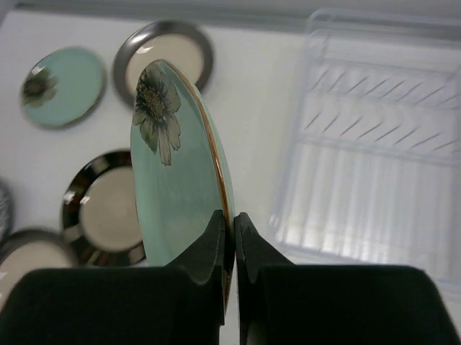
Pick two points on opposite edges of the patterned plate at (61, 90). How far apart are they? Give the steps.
Real size ≈ 20.6 cm
Opposite edges: (24, 111), (102, 64)
Size in pixels = √((102 − 24)² + (111 − 64)²) = 91 px
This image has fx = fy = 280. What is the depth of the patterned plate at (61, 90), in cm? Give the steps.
Distance = focal length × real size / size in pixels = 280 × 20.6 / 91 = 63.4 cm
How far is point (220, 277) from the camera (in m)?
0.069
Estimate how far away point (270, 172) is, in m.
0.515
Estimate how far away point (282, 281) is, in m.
0.033
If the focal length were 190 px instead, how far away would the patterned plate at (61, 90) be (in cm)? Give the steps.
Distance = focal length × real size / size in pixels = 190 × 20.6 / 91 = 43.0 cm
